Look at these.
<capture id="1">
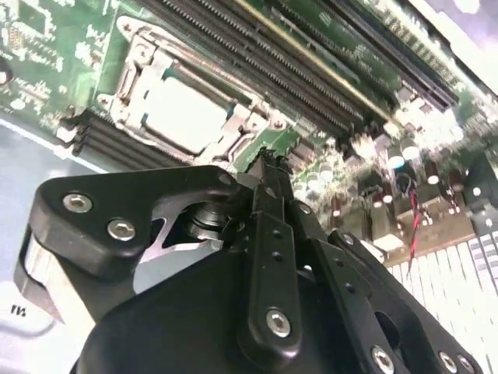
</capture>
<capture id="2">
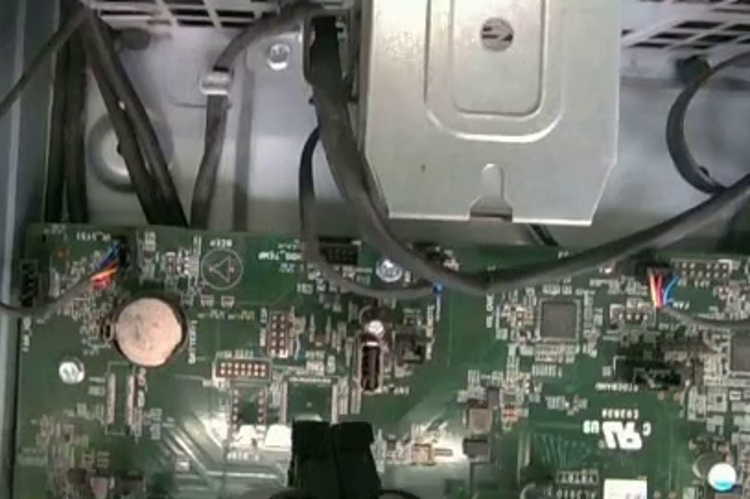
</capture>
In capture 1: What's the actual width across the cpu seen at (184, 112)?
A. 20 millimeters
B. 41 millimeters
B
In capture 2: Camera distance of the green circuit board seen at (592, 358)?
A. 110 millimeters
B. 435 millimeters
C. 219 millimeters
C
